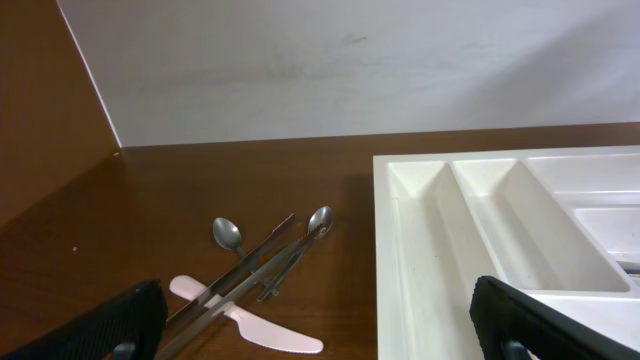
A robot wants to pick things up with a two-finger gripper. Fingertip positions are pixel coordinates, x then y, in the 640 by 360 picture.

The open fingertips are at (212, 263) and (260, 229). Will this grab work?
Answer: No

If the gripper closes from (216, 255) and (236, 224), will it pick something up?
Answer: Yes

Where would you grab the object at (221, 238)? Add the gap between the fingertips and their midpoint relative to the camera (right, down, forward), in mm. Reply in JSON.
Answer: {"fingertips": [[201, 236], [257, 238]], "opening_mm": 72, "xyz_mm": [-108, 67, 380]}

